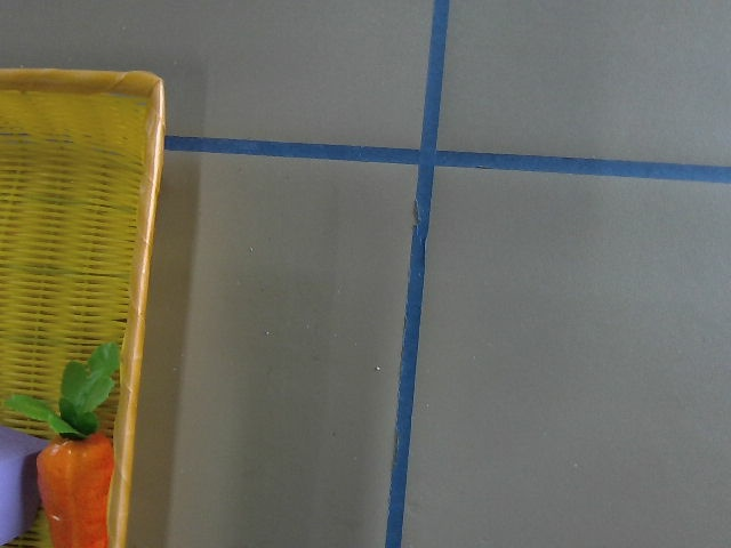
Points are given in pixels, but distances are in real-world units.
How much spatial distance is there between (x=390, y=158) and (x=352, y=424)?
178mm

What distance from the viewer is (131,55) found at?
372mm

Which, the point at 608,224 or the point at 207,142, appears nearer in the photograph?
the point at 608,224

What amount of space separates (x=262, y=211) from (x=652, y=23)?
0.281m

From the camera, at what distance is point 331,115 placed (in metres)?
0.356

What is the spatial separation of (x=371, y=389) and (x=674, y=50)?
291mm

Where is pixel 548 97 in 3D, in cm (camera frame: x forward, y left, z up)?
(34.1, -11.7, 11.3)

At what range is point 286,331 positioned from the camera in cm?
35.5

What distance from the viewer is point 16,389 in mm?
362

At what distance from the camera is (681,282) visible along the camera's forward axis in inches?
13.01

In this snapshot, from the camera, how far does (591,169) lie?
1.108 ft

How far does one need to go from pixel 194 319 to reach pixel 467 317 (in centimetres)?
18.4

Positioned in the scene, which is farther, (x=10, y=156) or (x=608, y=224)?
(x=10, y=156)

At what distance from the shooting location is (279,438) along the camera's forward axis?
0.354 metres

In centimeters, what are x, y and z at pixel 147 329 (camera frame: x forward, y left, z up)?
(36.3, 15.1, -3.9)

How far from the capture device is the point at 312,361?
1.158ft

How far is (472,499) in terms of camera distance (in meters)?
0.340

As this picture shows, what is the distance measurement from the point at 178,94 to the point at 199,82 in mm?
17

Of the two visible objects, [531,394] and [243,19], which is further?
[243,19]

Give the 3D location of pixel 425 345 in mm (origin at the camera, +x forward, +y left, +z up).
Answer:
(346, -38, -48)

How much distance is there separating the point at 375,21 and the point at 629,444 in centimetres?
32.1
